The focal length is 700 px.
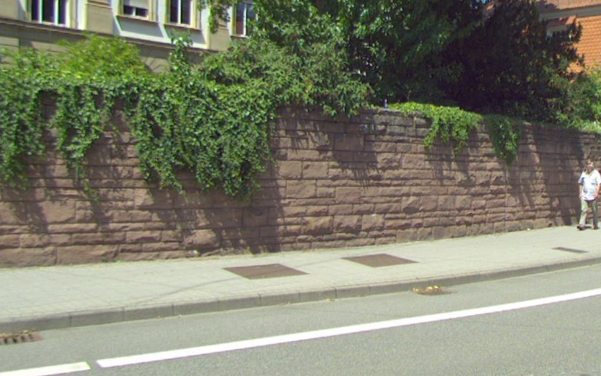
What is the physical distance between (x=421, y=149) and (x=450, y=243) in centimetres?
182

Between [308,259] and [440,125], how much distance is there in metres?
4.24

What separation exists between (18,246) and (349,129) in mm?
5285

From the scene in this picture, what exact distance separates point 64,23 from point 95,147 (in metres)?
23.0

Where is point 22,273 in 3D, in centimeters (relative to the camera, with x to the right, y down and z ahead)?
(-341, 102, 955)

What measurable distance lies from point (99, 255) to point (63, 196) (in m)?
0.91

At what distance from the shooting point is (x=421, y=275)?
9.79 metres

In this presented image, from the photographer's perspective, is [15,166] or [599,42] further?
[599,42]

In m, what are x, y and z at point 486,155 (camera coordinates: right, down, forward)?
(3.91, -0.65, 14.38)

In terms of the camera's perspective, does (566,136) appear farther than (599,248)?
Yes

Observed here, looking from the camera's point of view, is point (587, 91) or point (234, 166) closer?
point (234, 166)

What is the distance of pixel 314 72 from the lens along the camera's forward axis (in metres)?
11.7

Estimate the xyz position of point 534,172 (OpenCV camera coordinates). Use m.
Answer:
(5.36, -0.33, 15.53)

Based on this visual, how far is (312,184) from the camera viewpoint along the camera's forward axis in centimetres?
1189

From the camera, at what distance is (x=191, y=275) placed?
31.3 feet

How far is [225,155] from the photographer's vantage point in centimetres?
1072

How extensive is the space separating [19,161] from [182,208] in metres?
2.21

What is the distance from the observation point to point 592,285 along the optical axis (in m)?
9.24

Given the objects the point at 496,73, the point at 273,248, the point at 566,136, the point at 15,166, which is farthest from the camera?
the point at 496,73

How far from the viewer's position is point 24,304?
7.87 meters

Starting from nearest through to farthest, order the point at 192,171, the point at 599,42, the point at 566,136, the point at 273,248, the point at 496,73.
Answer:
the point at 192,171 < the point at 273,248 < the point at 566,136 < the point at 496,73 < the point at 599,42

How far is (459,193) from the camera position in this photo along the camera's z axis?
13.9 m

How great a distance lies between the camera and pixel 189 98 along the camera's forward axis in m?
10.7
